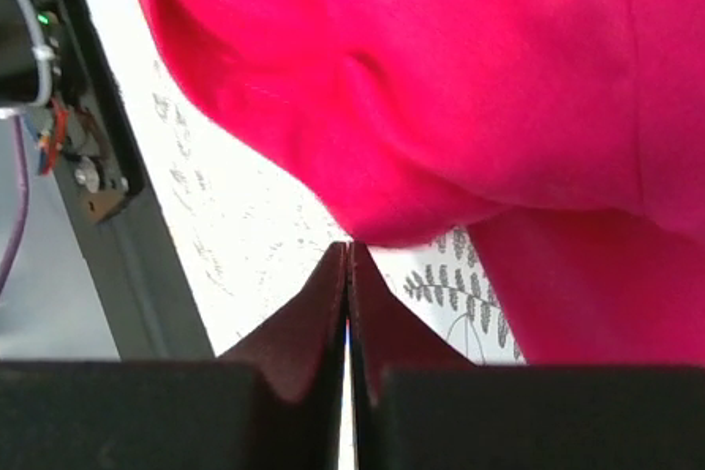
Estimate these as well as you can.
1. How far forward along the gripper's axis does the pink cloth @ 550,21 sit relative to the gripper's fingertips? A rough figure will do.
1 cm ahead.
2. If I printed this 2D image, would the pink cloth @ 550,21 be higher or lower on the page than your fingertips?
The pink cloth @ 550,21 is higher in the 2D image.
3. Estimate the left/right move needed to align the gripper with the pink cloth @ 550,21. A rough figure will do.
4 cm to the right, roughly.
